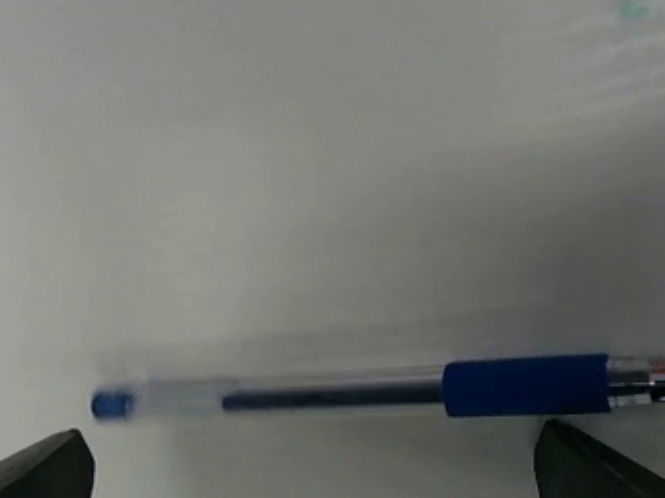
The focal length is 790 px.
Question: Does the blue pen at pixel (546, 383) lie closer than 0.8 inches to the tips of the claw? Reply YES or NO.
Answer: NO

